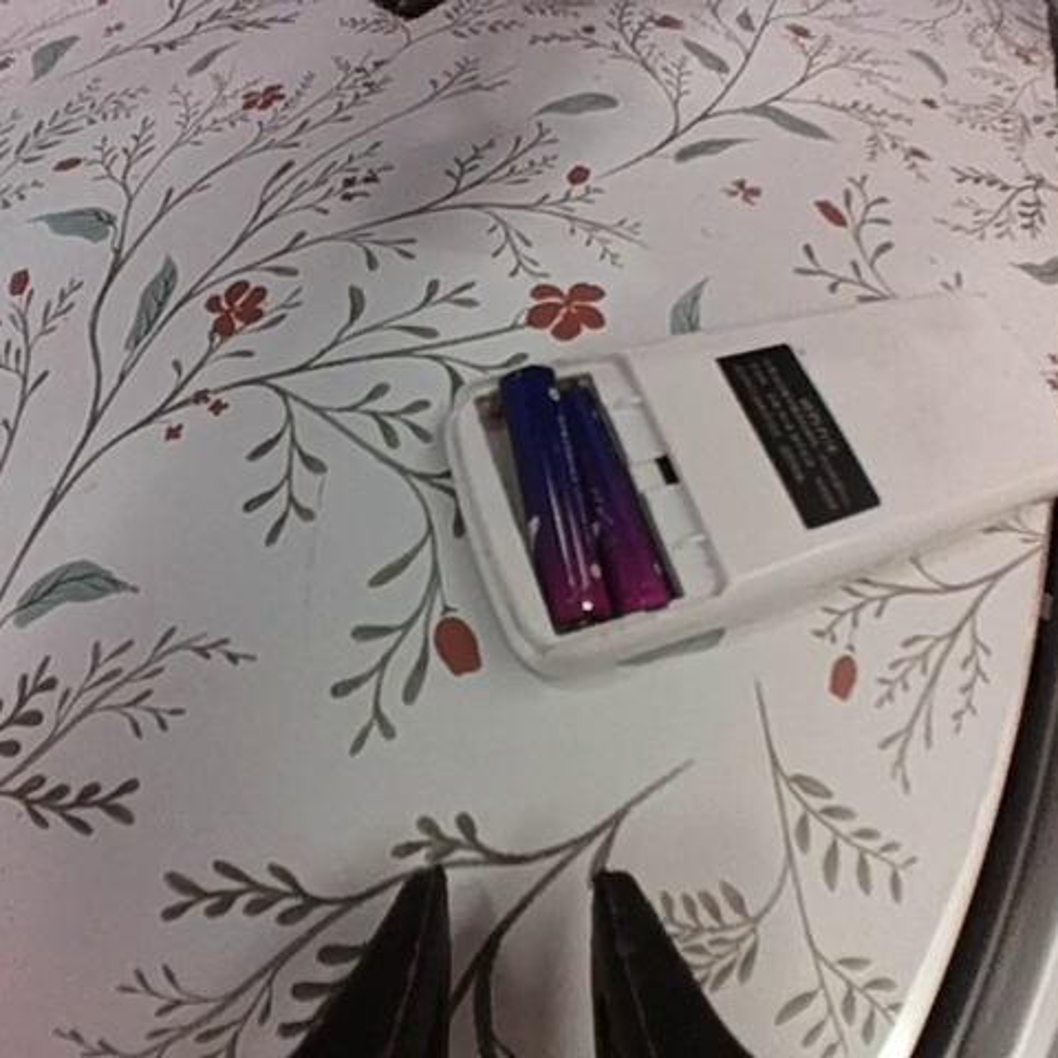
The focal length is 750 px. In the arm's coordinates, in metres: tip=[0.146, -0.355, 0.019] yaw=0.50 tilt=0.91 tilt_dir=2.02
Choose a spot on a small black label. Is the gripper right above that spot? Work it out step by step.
Small black label: pixel (812, 452)
Going straight down, the gripper lands at: (514, 895)
Gap right in the picture ~ 0.054 m
Gap up in the picture ~ 0.073 m
Picture right, in the arm's axes = (cos(yaw), sin(yaw)) = (cos(0.50), sin(0.50)) = (0.878, 0.479)
Picture up, in the arm's axes = (-sin(yaw), cos(yaw)) = (-0.479, 0.878)
Move = gap right * picture right + gap up * picture up = 0.054 * (0.878, 0.479) + 0.073 * (-0.479, 0.878) = (0.012, 0.090) m
New position = tip + move = (0.146, -0.355) + (0.012, 0.090) = (0.158, -0.265) m
Distance to move = sqrt(0.012**2 + 0.090**2) = 0.091 m
Lined up (within 0.02 m)? 0.091 >= 0.02, so no
